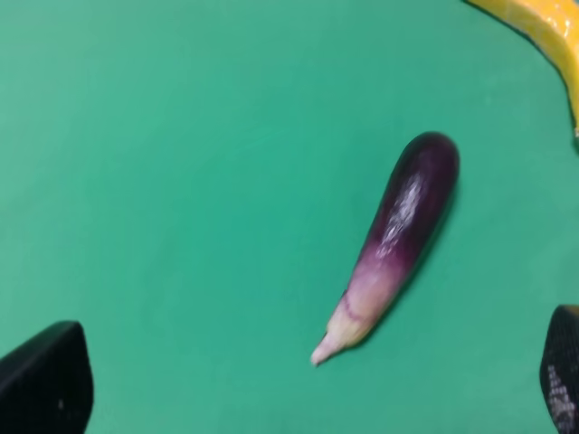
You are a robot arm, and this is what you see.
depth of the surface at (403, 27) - 41.1 cm
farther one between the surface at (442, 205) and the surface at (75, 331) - the surface at (442, 205)
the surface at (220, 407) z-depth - 34.6 cm
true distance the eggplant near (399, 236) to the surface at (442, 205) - 3.6 cm
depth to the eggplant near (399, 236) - 34.1 cm
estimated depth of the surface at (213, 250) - 36.4 cm
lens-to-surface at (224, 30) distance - 39.7 cm
